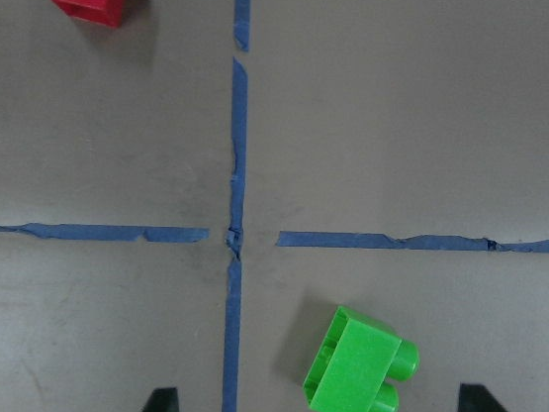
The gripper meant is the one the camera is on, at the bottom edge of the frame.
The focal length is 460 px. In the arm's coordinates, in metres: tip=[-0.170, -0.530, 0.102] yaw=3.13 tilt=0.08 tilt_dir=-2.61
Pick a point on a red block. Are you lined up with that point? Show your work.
Red block: at (83, 7)
Where the gripper would land: (288, 309)
Offset right in the picture: about -0.109 m
Offset up in the picture: about 0.175 m
Picture right, in the arm's axes = (cos(yaw), sin(yaw)) = (cos(3.13), sin(3.13)) = (-1.000, 0.012)
Picture up, in the arm's axes = (-sin(yaw), cos(yaw)) = (-0.012, -1.000)
Move = offset right * picture right + offset up * picture up = -0.109 * (-1.000, 0.012) + 0.175 * (-0.012, -1.000) = (0.107, -0.176) m
Target = tip + move = (-0.170, -0.530) + (0.107, -0.176) = (-0.063, -0.706) m
Length of the move = sqrt(0.107^2 + (-0.176)^2) = 0.206 m
Lined up (within 0.02 m)? 0.206 >= 0.02, so no
